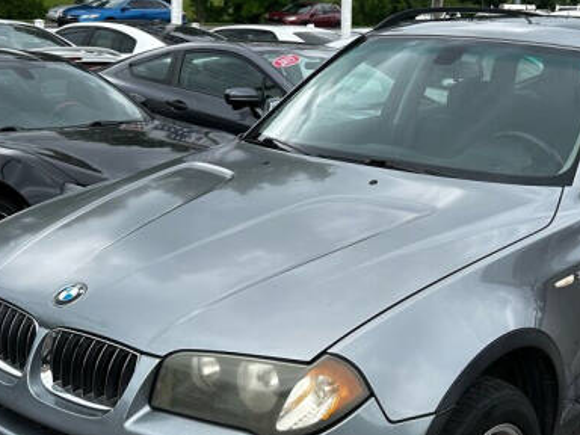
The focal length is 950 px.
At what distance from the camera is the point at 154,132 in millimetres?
6395

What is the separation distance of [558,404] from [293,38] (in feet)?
45.0

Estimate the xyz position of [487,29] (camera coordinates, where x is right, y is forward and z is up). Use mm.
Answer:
(828, 3904, 794)

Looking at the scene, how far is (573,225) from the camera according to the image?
2971mm

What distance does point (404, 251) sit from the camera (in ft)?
8.72

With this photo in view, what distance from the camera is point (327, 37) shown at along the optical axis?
15473mm

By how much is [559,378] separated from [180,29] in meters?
13.7

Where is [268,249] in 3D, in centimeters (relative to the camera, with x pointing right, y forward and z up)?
(-6, 274, -9)

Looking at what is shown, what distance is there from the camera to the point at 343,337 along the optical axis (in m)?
2.32

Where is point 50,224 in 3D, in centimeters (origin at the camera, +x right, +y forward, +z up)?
(-77, 320, -2)

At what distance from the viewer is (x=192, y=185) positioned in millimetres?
3396

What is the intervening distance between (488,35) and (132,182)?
60.5 inches

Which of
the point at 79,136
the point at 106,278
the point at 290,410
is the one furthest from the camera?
the point at 79,136

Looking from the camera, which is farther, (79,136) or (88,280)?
(79,136)

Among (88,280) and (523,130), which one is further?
(523,130)

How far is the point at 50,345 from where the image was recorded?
2.62 metres

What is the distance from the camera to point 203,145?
632 centimetres

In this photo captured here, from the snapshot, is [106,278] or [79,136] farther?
[79,136]

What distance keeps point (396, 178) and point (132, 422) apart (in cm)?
130

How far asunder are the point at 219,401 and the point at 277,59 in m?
7.49

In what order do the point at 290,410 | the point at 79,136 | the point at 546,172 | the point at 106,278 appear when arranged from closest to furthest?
the point at 290,410, the point at 106,278, the point at 546,172, the point at 79,136

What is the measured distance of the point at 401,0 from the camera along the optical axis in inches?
2103

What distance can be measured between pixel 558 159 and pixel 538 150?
0.31ft
